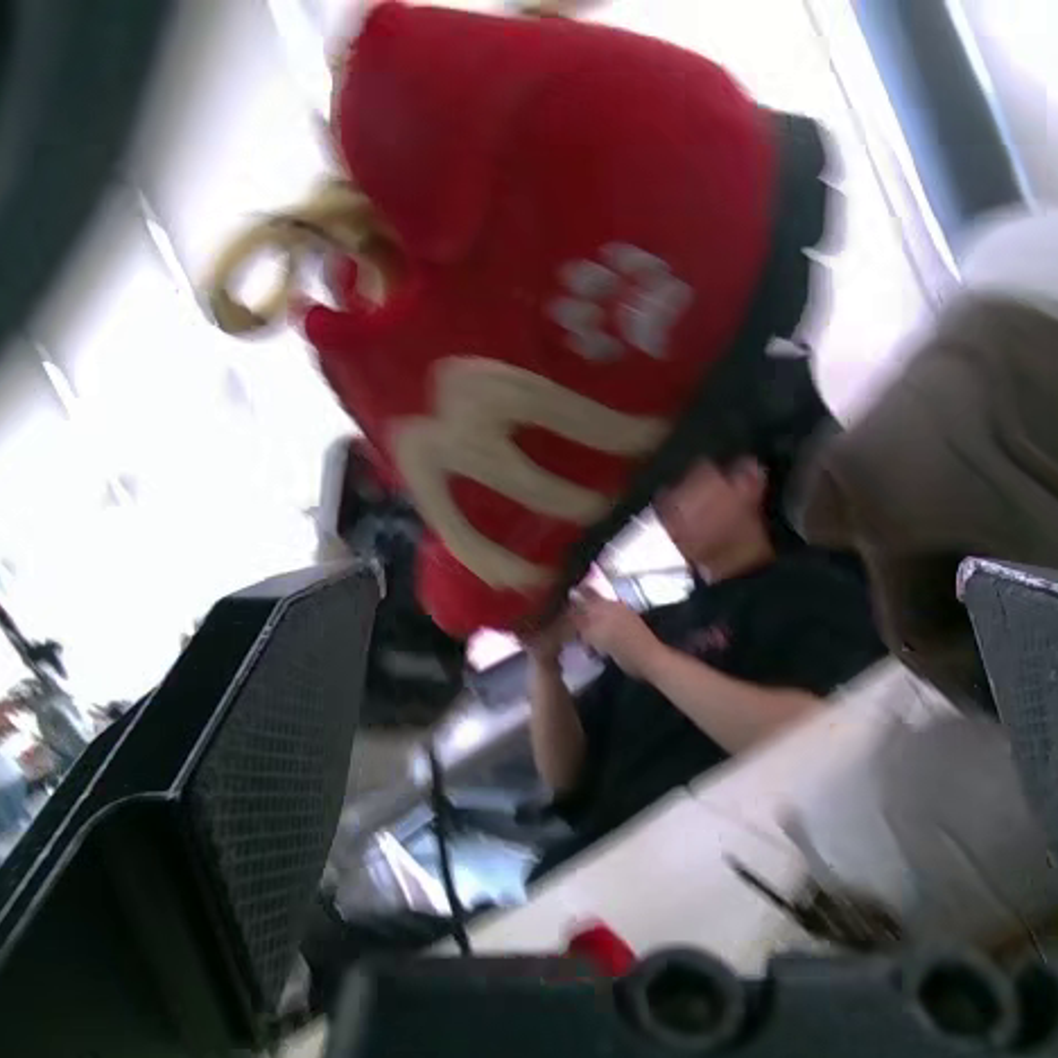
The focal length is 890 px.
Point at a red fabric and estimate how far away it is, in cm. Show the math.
Pixel: (518, 145)
Endpoints: (394, 228), (757, 274)
Apparent size = sqrt((757 - 394)**2 + (274 - 228)**2) = 366 px
Real size ~ 5.7 cm
Distance from the camera = focal length * real size / apparent size = 890 * 5.7 / 366 = 13.9 cm
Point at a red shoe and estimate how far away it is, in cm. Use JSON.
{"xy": [604, 220], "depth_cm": 13.0}
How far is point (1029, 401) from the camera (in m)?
0.201
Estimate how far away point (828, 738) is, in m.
0.728
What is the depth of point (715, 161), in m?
0.129
